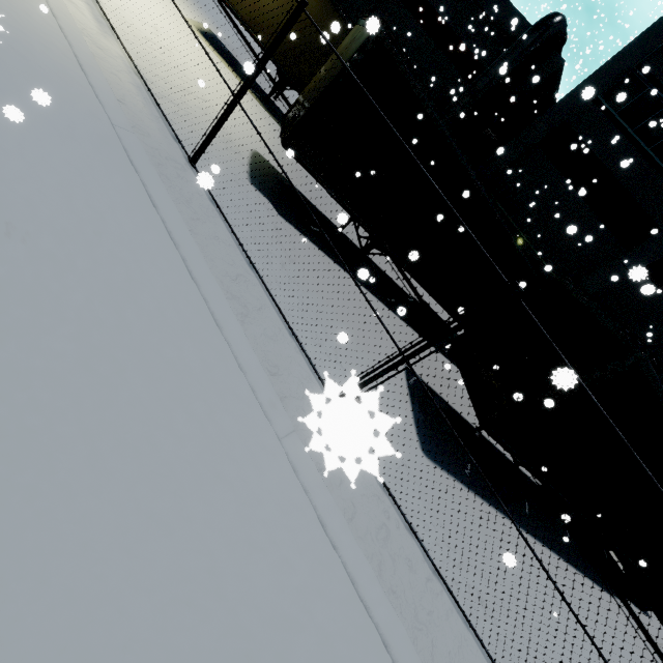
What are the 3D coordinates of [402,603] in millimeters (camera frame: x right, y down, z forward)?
(868, 3326, 4055)

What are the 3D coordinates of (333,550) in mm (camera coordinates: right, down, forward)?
(17, 2335, 3533)

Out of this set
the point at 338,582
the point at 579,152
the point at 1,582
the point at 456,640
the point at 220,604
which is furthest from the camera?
the point at 579,152

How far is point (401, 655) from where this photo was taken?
339cm

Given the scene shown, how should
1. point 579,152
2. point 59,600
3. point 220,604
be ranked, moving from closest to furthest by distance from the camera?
point 59,600 < point 220,604 < point 579,152

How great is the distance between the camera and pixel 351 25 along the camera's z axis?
11.6 metres

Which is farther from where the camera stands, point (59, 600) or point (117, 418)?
point (117, 418)

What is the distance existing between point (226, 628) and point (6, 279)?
10.4ft

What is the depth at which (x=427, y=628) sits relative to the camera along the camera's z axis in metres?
4.13

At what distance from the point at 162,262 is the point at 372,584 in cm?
438

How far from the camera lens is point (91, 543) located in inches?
84.4

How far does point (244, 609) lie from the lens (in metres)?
2.60

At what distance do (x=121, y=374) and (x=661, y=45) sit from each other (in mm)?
24169

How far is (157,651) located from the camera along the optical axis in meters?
2.10

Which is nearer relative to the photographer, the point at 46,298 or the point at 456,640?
the point at 46,298

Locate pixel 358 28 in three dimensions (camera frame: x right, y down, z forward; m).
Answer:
(0.60, -6.65, 7.27)

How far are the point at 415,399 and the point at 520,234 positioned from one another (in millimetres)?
14445

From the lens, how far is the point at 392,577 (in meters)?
4.16

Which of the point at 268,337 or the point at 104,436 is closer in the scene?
the point at 104,436

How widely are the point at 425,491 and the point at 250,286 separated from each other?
4.87 metres

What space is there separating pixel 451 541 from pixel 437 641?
5.91ft

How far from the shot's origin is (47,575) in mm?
1928

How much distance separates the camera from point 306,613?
9.62ft
